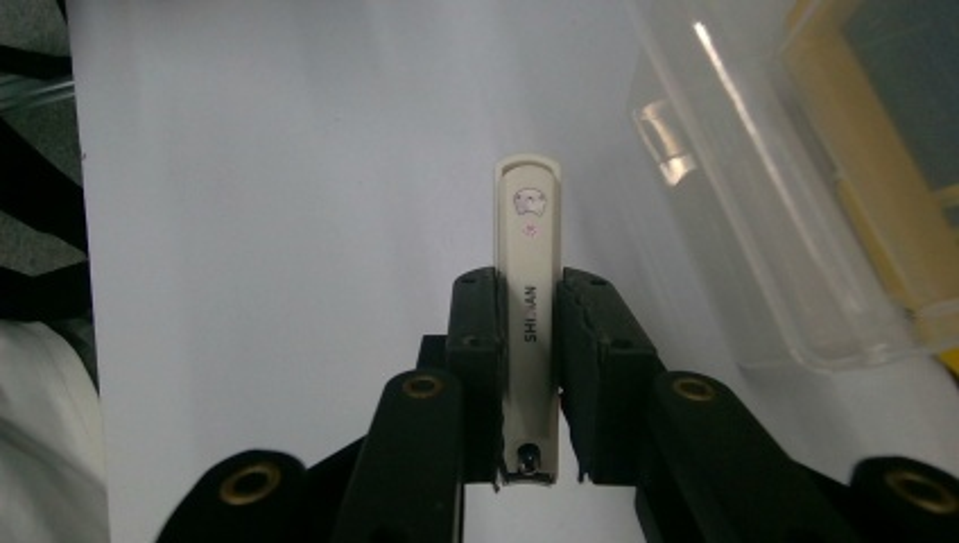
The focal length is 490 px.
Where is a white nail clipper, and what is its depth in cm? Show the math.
Location: (528, 173)
Endpoints: (528, 154), (528, 480)
Apparent size = 480 − 154 = 326 px
Physical size ≈ 6.0 cm
Depth = focal length × physical size ÷ apparent size = 490 × 6.0 ÷ 326 = 9.0 cm
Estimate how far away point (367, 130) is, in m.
0.23
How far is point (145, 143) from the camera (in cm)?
23.9
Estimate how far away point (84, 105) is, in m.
0.25
